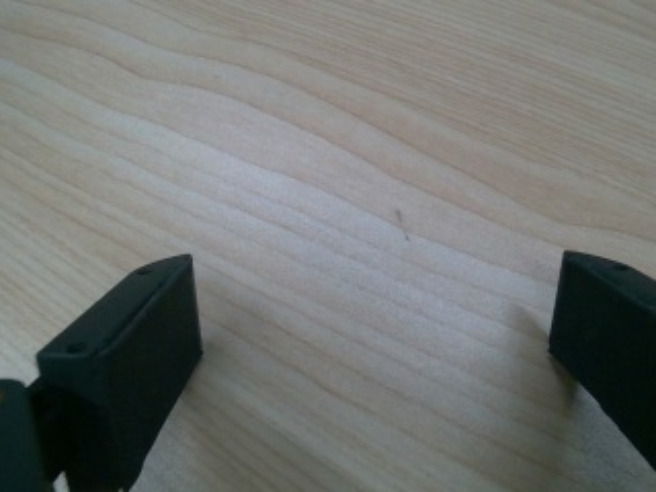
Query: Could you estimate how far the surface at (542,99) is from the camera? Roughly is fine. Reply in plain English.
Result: From where the picture was taken, the surface at (542,99) is about 6 inches away.
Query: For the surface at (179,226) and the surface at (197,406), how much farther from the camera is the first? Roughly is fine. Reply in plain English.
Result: The surface at (179,226) is farther from the camera than the surface at (197,406) by 1 inch.
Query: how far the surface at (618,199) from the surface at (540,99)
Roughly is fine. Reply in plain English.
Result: The estimated distance from the surface at (540,99) to the surface at (618,199) is 2 inches.
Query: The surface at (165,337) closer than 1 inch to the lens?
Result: No
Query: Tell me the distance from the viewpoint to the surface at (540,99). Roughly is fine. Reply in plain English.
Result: From where the picture was taken, the surface at (540,99) is about 6 inches away.
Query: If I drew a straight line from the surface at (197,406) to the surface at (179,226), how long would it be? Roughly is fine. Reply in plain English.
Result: In the real scene, the surface at (197,406) and the surface at (179,226) are separated by 2 inches, point to point.
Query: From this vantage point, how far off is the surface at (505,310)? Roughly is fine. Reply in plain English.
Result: The camera sees the surface at (505,310) at a depth of 5 inches.
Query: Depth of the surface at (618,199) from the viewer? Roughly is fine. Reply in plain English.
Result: The camera is separated from the surface at (618,199) by 5 inches.
